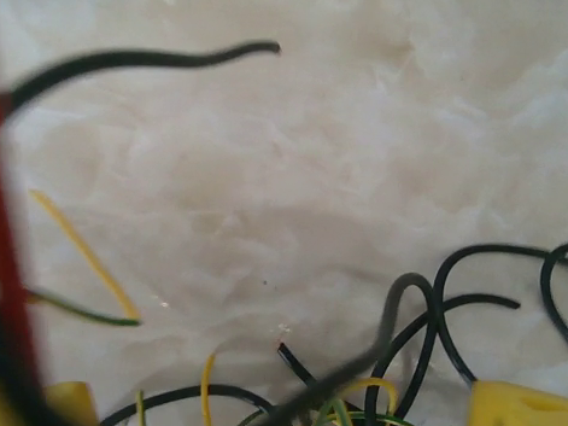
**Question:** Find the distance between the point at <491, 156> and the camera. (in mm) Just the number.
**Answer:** 169

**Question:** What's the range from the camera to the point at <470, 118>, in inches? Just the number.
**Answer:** 6.7

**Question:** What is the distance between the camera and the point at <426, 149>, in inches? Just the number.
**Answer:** 6.6

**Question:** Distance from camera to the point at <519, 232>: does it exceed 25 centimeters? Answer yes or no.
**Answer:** no

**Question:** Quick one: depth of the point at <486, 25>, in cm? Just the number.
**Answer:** 17.8

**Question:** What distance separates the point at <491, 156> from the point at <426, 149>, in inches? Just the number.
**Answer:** 1.0

